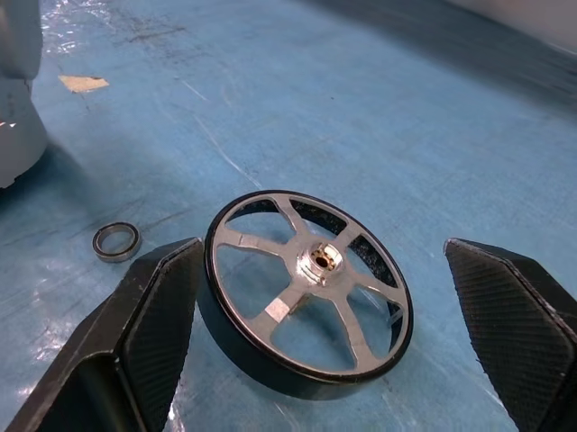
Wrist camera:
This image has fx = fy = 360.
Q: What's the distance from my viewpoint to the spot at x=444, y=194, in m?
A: It's 0.216 m away.
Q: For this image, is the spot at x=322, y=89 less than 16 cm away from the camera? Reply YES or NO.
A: NO.
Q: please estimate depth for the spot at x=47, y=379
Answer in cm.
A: 5.2 cm or so.
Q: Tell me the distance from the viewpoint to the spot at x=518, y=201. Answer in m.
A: Approximately 0.221 m.
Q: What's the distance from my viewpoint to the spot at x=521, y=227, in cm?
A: Approximately 20.6 cm.
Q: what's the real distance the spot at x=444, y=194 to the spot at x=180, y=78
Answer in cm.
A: It's about 20.7 cm.
